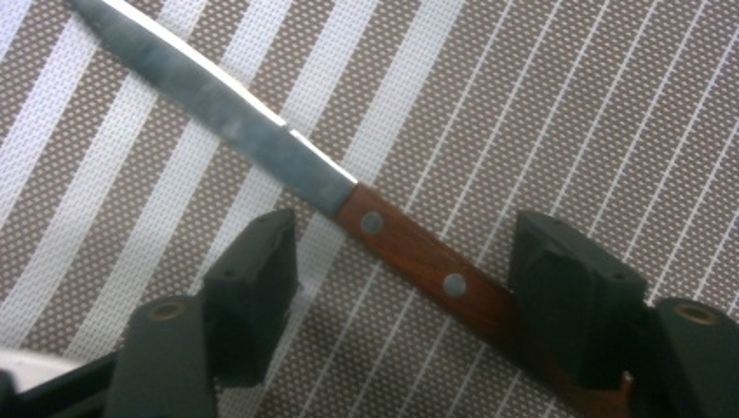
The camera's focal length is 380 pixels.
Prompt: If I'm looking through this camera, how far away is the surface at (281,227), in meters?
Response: 0.085m

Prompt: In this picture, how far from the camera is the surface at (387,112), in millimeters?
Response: 119mm

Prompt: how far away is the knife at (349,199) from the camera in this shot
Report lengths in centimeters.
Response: 11.6cm

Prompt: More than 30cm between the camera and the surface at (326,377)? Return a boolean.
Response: false

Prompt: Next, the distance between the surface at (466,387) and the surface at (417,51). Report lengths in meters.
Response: 0.109m

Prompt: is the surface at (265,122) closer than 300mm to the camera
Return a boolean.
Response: true

